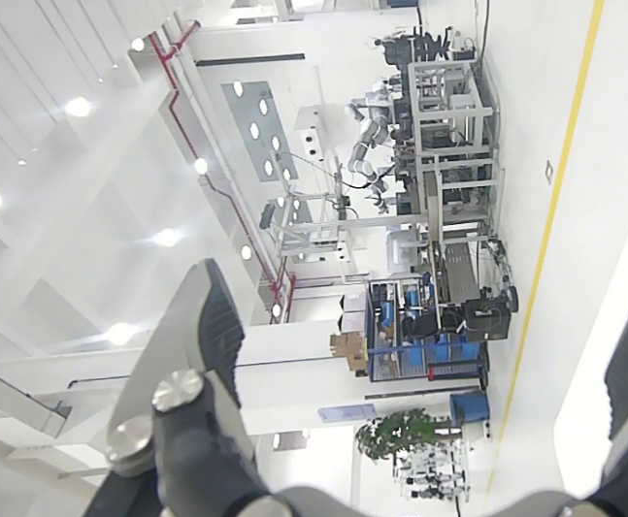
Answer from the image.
Of the point at (518, 318) and the point at (268, 31), the camera is farther from the point at (268, 31).
From where the picture was taken, the point at (47, 388) is about 7.89 metres away.
The distance of the point at (45, 417) from the point at (518, 318) is about 6.58 metres.
From where the picture was taken, the point at (473, 442) is about 6.51 metres away.
Of the point at (411, 223) and the point at (510, 4), the one sitting further away is the point at (411, 223).
From the look of it, the point at (45, 417) is 7.25 metres from the camera.
